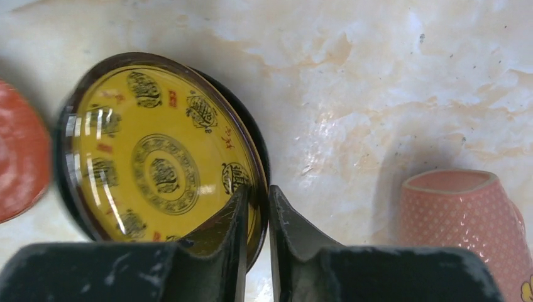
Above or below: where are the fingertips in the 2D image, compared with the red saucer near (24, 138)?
Below
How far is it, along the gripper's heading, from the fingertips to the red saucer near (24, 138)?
43 millimeters
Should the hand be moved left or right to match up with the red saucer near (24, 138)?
Left
